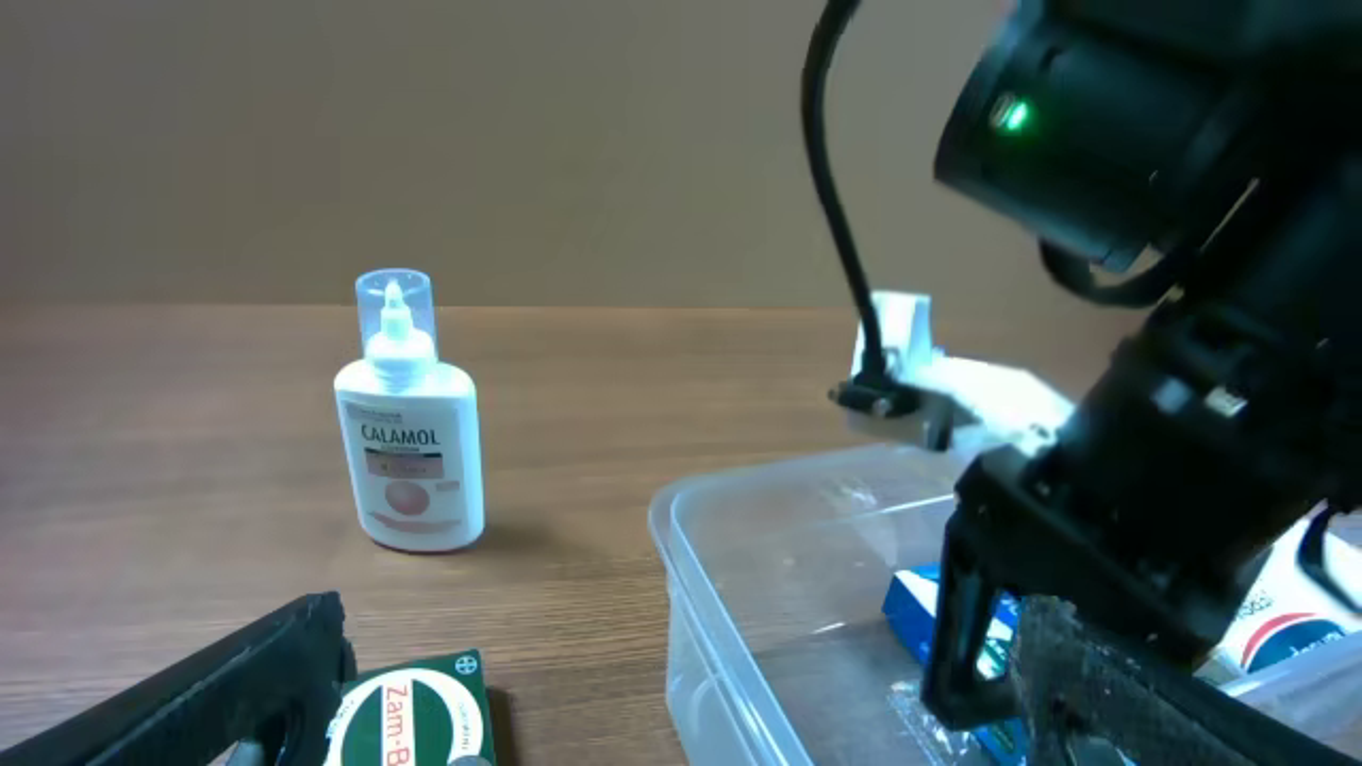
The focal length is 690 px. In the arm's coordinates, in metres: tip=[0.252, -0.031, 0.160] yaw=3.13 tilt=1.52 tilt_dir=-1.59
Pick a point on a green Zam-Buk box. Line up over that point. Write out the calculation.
Green Zam-Buk box: pixel (416, 722)
Going straight down, the gripper lands: below the image
Gap right in the image ≈ -0.077 m
Gap up in the image ≈ 0.083 m
Image right, in the arm's axes = (cos(yaw), sin(yaw)) = (cos(3.13), sin(3.13)) = (-1.000, 0.012)
Image up, in the arm's axes = (-sin(yaw), cos(yaw)) = (-0.012, -1.000)
Move = gap right × image right + gap up × image up = -0.077 × (-1.000, 0.012) + 0.083 × (-0.012, -1.000) = (0.076, -0.084) m
Goal = tip + move = (0.252, -0.031) + (0.076, -0.084) = (0.328, -0.115) m
Length of the move = √(0.076² + (-0.084)²) = 0.113 m
Lined up to begin with (within 0.02 m)? 0.113 ≥ 0.02, so no
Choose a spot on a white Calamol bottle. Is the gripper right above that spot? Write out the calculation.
White Calamol bottle: pixel (409, 443)
Going straight down, the gripper lands: below the image
Gap right in the image ≈ -0.110 m
Gap up in the image ≈ 0.188 m
Image right, in the arm's axes = (cos(yaw), sin(yaw)) = (cos(3.13), sin(3.13)) = (-1.000, 0.012)
Image up, in the arm's axes = (-sin(yaw), cos(yaw)) = (-0.012, -1.000)
Move = gap right × image right + gap up × image up = -0.110 × (-1.000, 0.012) + 0.188 × (-0.012, -1.000) = (0.108, -0.189) m
Goal = tip + move = (0.252, -0.031) + (0.108, -0.189) = (0.360, -0.220) m
Length of the move = √(0.108² + (-0.189)²) = 0.218 m
Lined up (within 0.02 m)? 0.218 ≥ 0.02, so no
